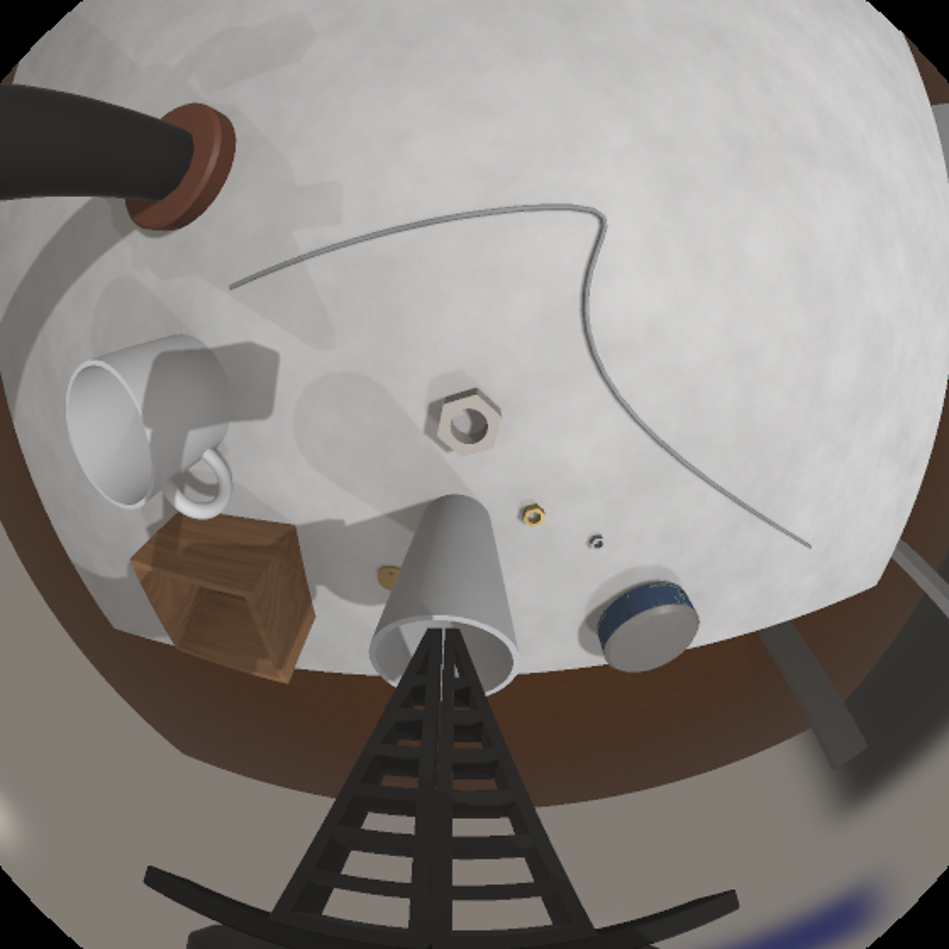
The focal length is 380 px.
[request] To reach the nut seen at column 463, row 438, how far do I go left or right, up or down, forward or back? No need to be exact.
[reply] right: 6 millimetres; up: 28 millimetres; forward: 119 millimetres
[request] distance gripper fingertips→the mug seen at column 172, row 416? No need to be exact.
[reply] 178 millimetres
[request] In which direction and by how much should the end effector translate sideways to align with the spot at column 658, row 631? No need to be exact.
[reply] right: 155 millimetres
[request] How far ahead of your fingertips is the nut seen at column 536, row 519, counting only the way the gripper faces? No need to be exact.
[reply] 125 millimetres
